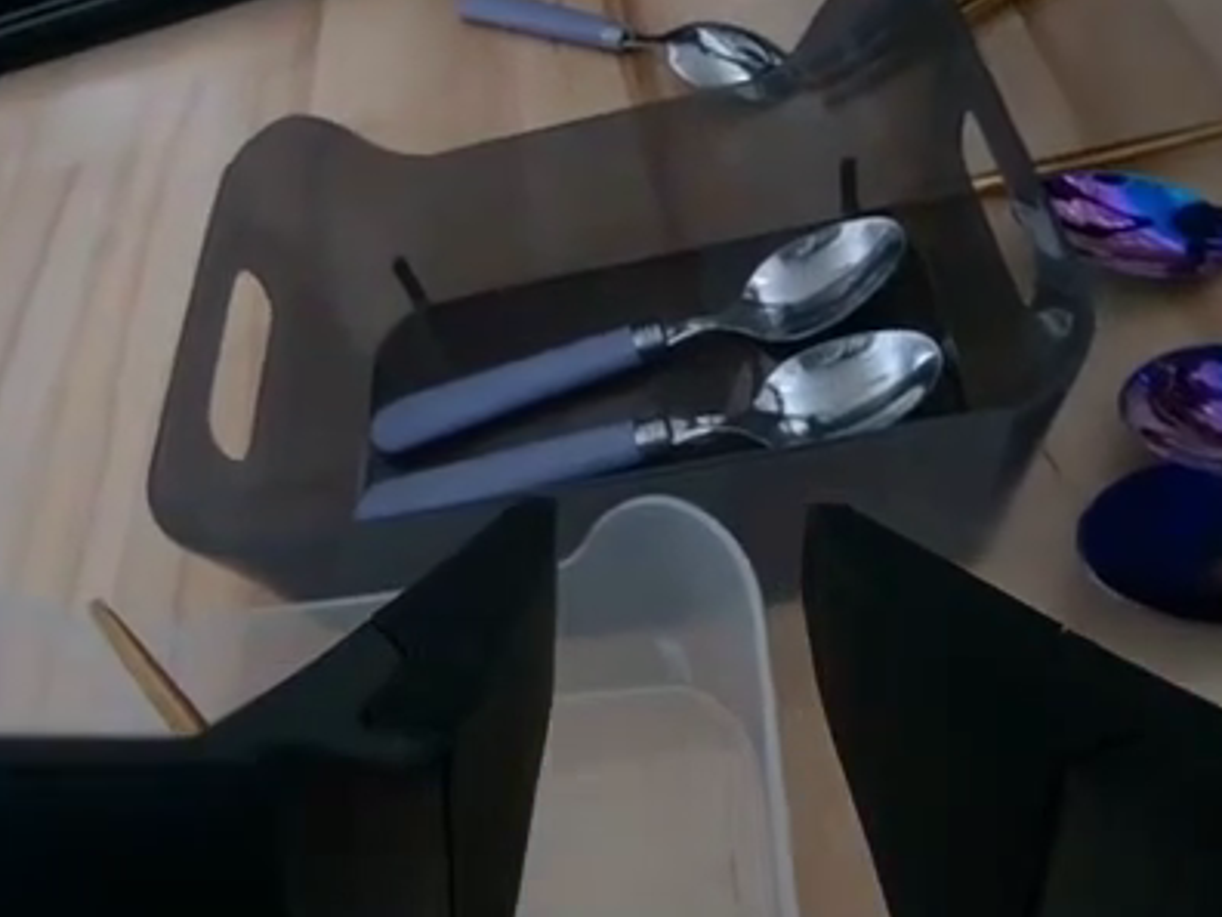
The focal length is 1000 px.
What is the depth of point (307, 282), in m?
0.29
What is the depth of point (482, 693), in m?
0.07
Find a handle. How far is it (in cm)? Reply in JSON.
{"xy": [455, 406], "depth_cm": 29.8}
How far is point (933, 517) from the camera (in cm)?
21.4
